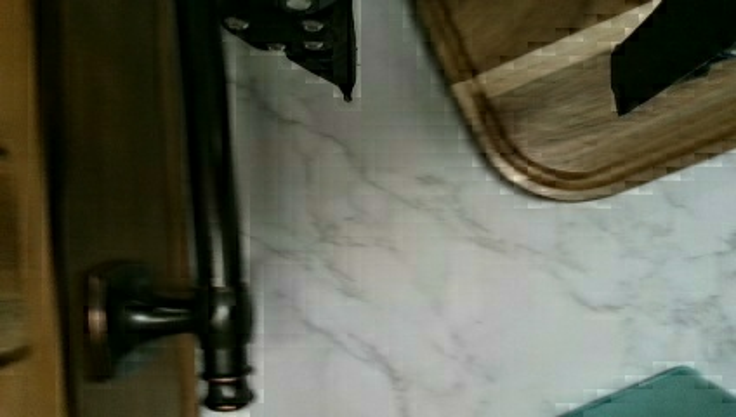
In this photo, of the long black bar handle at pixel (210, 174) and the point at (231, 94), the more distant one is the point at (231, 94).
